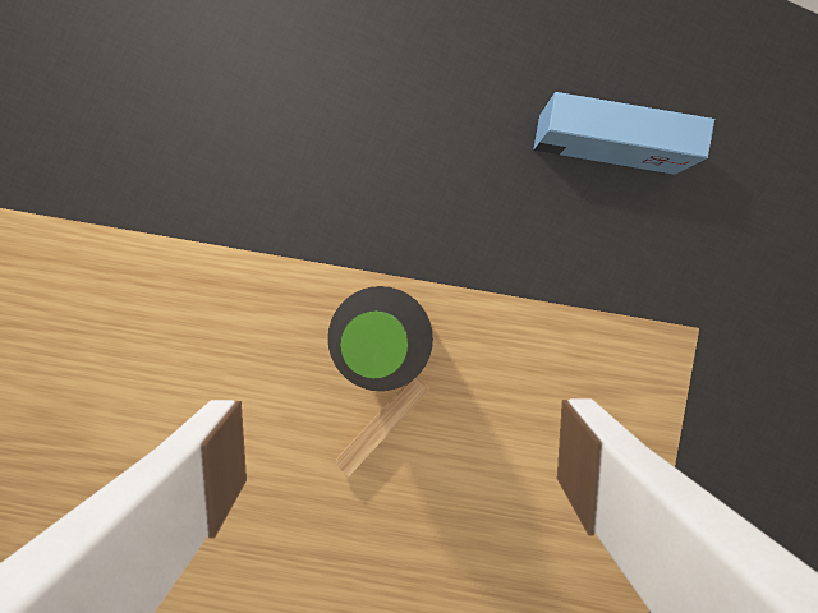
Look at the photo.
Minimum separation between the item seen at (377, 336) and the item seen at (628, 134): 13.4 centimetres
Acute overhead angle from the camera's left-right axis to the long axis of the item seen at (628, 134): 10°
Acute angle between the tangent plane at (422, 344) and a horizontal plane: 60°
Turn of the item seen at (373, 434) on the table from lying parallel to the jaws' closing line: 47°
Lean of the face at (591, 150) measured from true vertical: 0°
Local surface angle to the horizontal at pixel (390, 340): 0°
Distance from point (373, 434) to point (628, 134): 25.2 centimetres
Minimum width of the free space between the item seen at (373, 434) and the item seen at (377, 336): 0.8 centimetres
